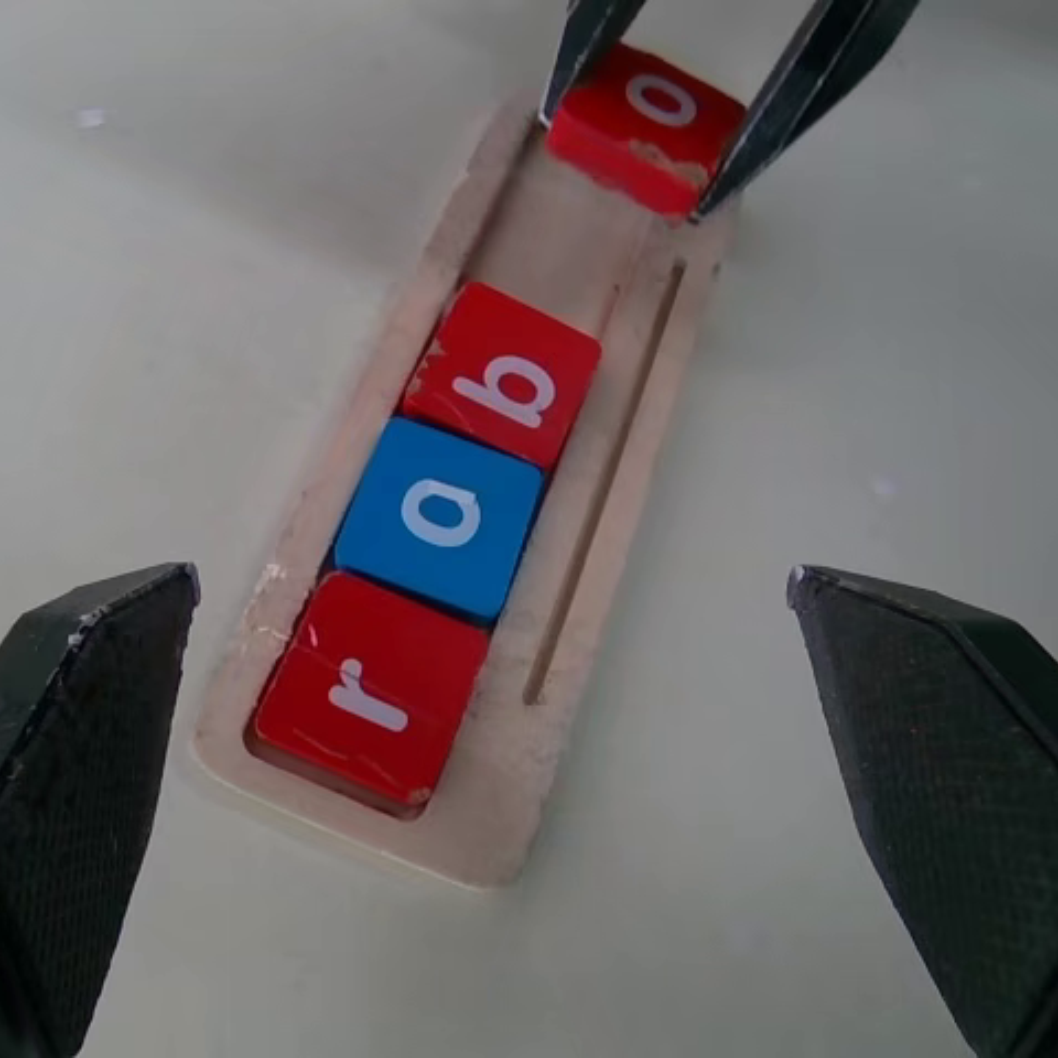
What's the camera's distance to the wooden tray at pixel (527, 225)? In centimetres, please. The distance between the lens and the wooden tray at pixel (527, 225) is 18.9 centimetres.
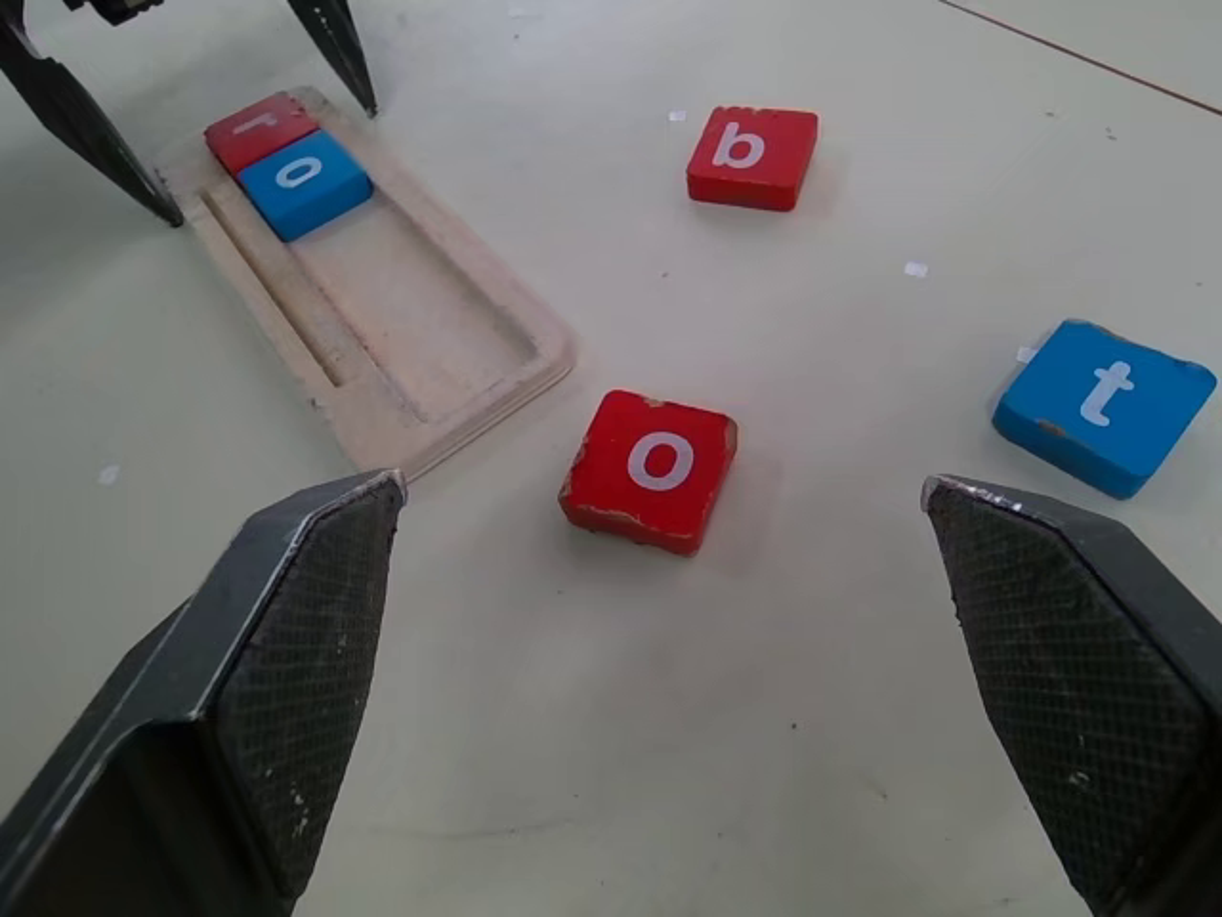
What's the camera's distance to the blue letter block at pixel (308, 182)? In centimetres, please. The distance between the lens and the blue letter block at pixel (308, 182) is 23.2 centimetres.
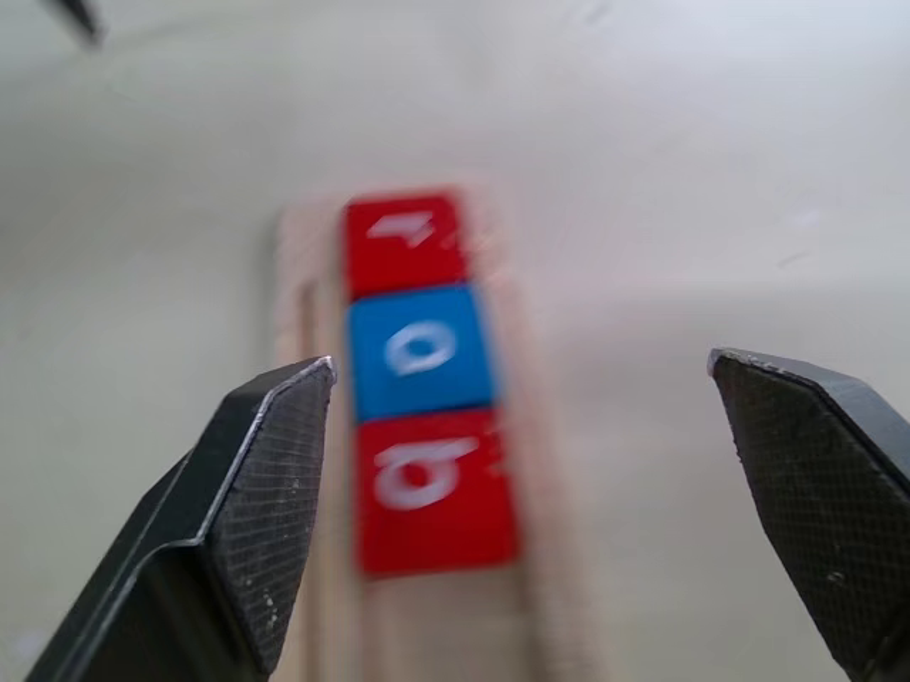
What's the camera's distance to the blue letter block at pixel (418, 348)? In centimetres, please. The distance between the lens and the blue letter block at pixel (418, 348) is 13.3 centimetres.
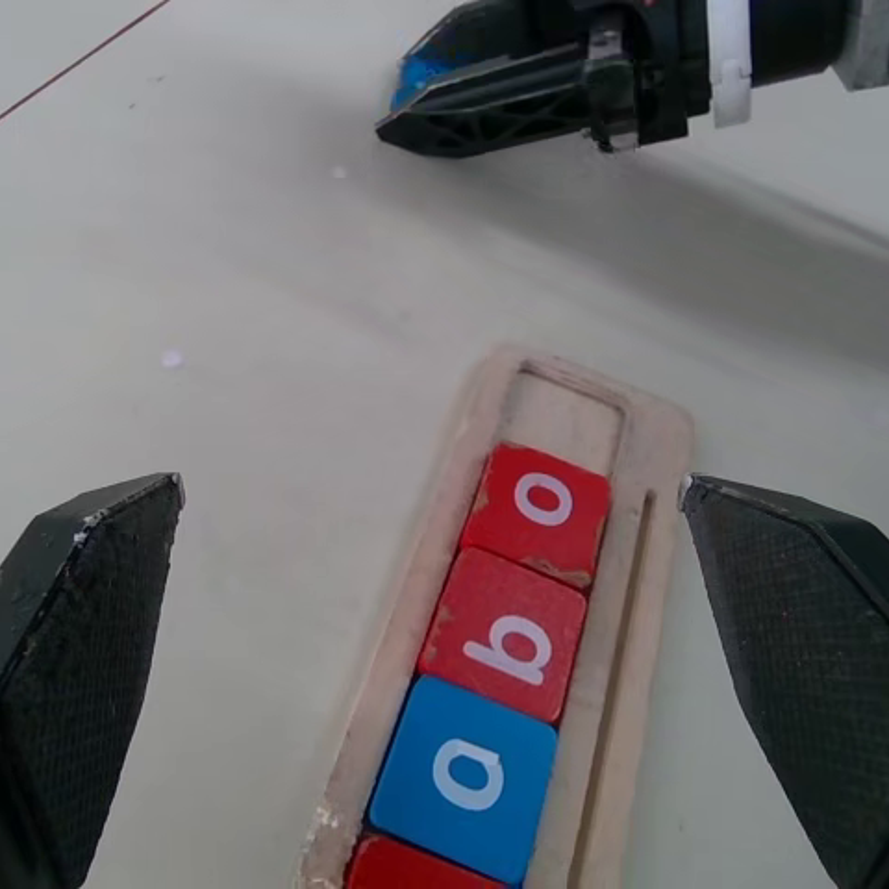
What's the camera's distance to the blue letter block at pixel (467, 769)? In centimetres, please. The distance between the lens and the blue letter block at pixel (467, 769) is 14.0 centimetres.
